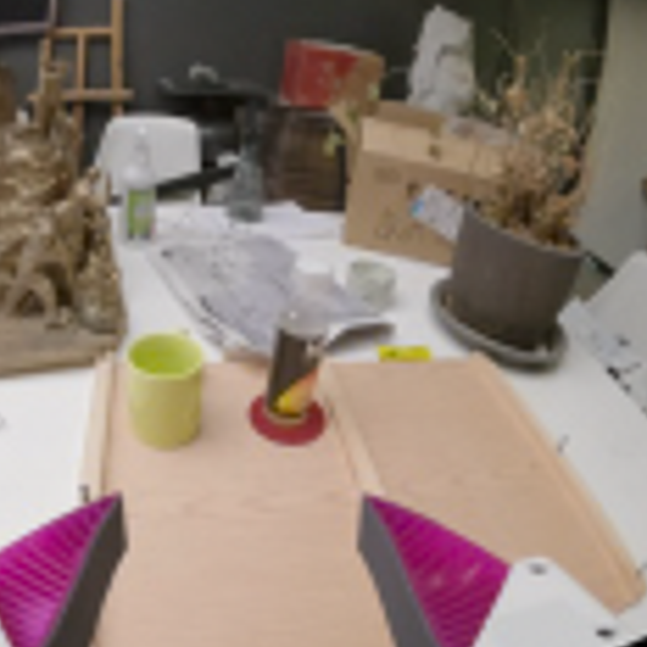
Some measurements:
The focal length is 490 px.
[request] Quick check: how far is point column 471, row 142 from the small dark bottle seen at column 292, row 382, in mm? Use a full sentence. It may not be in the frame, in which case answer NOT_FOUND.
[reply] The real-world distance between point column 471, row 142 and the small dark bottle seen at column 292, row 382 is approximately 764 millimetres.
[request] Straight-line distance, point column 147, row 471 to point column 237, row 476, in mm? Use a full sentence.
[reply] Measured point to point, point column 147, row 471 and point column 237, row 476 are 89 millimetres apart.
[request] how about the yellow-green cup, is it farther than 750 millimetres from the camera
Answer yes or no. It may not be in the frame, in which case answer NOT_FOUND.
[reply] no
